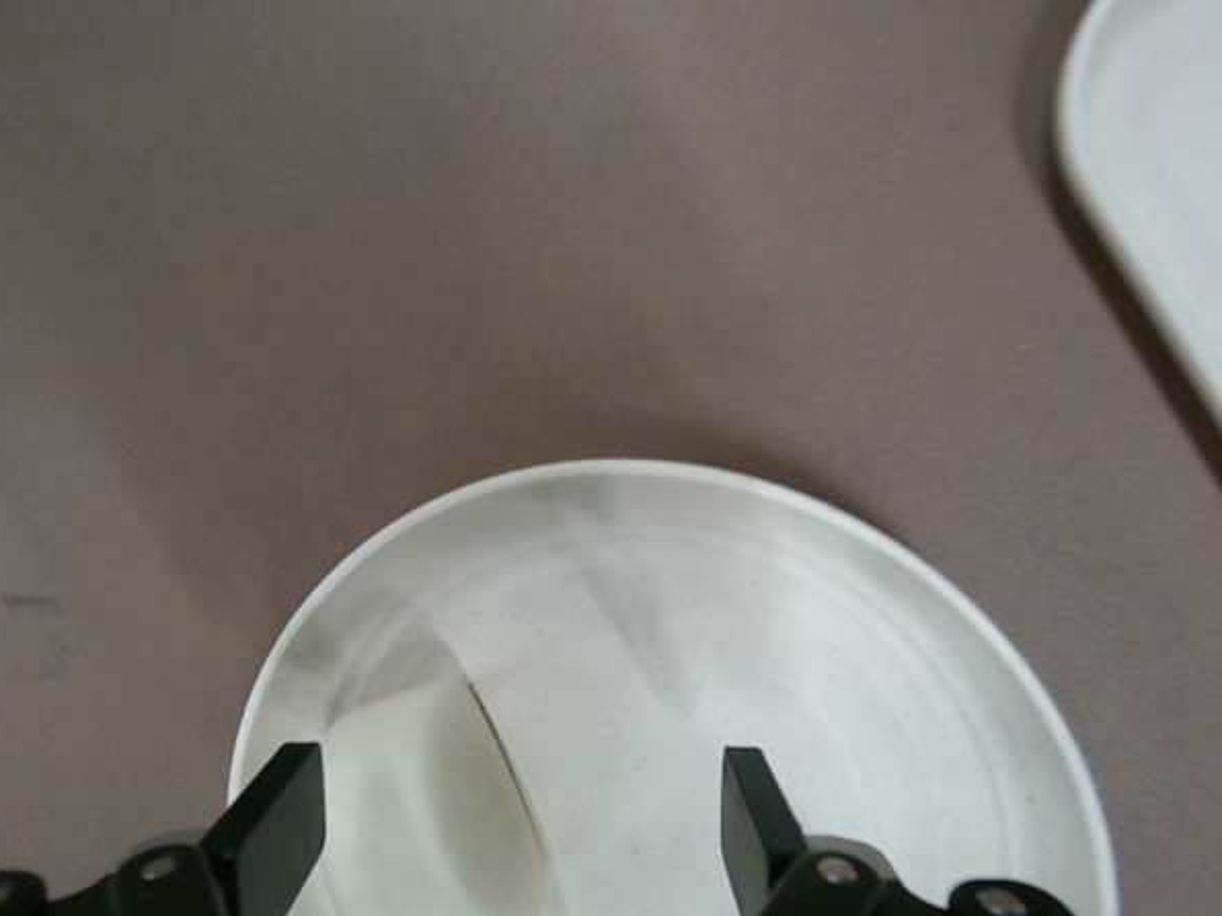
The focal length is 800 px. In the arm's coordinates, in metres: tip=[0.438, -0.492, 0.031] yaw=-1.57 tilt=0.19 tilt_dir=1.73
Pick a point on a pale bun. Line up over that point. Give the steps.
Pale bun: at (454, 824)
Going straight down, the gripper lands at: (558, 729)
Gap right in the image: about -0.024 m
Gap up in the image: about -0.021 m
Image right, in the arm's axes = (cos(yaw), sin(yaw)) = (cos(-1.57), sin(-1.57)) = (0.001, -1.000)
Image up, in the arm's axes = (-sin(yaw), cos(yaw)) = (1.000, 0.001)
Move = gap right * image right + gap up * image up = -0.024 * (0.001, -1.000) + (-0.021) * (1.000, 0.001) = (-0.021, 0.024) m
Target = tip + move = (0.438, -0.492) + (-0.021, 0.024) = (0.417, -0.468) m
Length of the move = sqrt((-0.021)^2 + 0.024^2) = 0.032 m
Lined up before moving (within 0.02 m)? 0.032 >= 0.02, so no
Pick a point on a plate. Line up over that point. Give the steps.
Plate: at (894, 678)
Going straight down, the gripper lands at: (558, 729)
Gap right in the image: about 0.079 m
Gap up in the image: about 0.018 m
Image right, in the arm's axes = (cos(yaw), sin(yaw)) = (cos(-1.57), sin(-1.57)) = (0.001, -1.000)
Image up, in the arm's axes = (-sin(yaw), cos(yaw)) = (1.000, 0.001)
Move = gap right * image right + gap up * image up = 0.079 * (0.001, -1.000) + 0.018 * (1.000, 0.001) = (0.018, -0.079) m
Target = tip + move = (0.438, -0.492) + (0.018, -0.079) = (0.456, -0.571) m
Length of the move = sqrt(0.018^2 + (-0.079)^2) = 0.081 m
Lined up before moving (within 0.02 m)? 0.081 >= 0.02, so no
